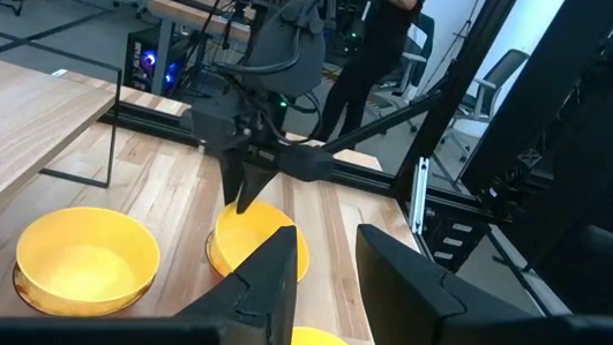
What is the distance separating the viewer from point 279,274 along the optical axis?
0.240 ft

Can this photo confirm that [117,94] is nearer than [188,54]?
Yes

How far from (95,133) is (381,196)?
56.4 cm

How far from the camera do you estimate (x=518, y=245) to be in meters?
2.604

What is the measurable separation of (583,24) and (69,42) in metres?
3.907

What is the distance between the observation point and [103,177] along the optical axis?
55.1 cm

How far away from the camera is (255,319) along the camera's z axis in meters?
0.056

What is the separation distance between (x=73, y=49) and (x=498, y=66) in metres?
3.797

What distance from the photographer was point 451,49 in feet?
12.313

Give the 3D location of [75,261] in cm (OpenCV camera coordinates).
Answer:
(-23.5, 9.1, 37.0)

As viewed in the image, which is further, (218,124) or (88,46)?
(88,46)

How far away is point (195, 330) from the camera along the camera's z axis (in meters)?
0.034

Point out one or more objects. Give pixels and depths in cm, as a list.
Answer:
- person (386, 25): 200.7 cm

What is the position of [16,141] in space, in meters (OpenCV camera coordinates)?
(-0.259, -0.028, 0.323)

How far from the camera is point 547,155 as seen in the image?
0.785 m

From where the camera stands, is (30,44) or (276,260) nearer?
(276,260)

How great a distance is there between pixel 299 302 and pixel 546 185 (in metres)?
0.631

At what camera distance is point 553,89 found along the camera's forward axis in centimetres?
265.4
